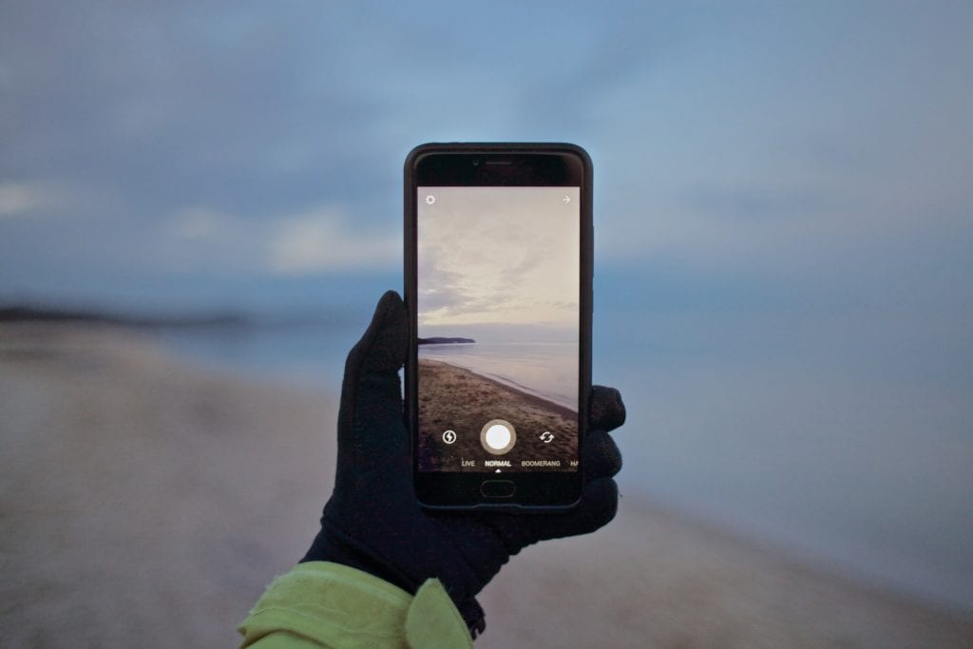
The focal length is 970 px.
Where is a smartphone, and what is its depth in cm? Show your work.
Pixel: (498, 321)
Endpoints: (498, 143), (498, 508)
Size in pixels = 508 - 143 = 365 px
Actual size ≈ 15.7 cm
Distance from the camera = focal length · actual size / size in pixels = 970 · 15.7 / 365 = 41.7 cm
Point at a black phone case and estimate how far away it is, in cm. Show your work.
Pixel: (525, 481)
Endpoints: (499, 143), (499, 510)
Size in pixels = 510 - 143 = 367 px
Actual size ≈ 15.8 cm
Distance from the camera = focal length · actual size / size in pixels = 970 · 15.8 / 367 = 41.8 cm
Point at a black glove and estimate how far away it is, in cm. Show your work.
Pixel: (392, 504)
Endpoints: (339, 448), (594, 530)
Size in pixels = √((594 - 339)² + (530 - 448)²) = 268 px
Actual size ≈ 11.1 cm
Distance from the camera = focal length · actual size / size in pixels = 970 · 11.1 / 268 = 40.2 cm
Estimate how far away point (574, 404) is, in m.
0.42
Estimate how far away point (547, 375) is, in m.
0.42
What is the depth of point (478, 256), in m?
0.42
